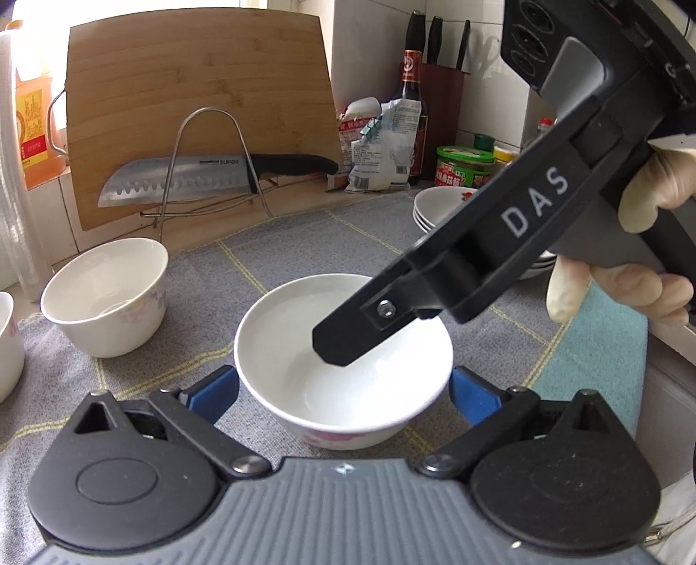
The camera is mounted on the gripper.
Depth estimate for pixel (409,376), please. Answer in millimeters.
approx. 162 millimeters
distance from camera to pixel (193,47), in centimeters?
approx. 27.0 centimeters
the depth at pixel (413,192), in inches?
approx. 19.5 inches
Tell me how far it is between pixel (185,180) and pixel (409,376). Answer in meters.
approx. 0.297 meters
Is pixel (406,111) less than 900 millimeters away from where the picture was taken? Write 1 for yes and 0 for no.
1
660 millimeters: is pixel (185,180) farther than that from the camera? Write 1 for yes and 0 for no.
0
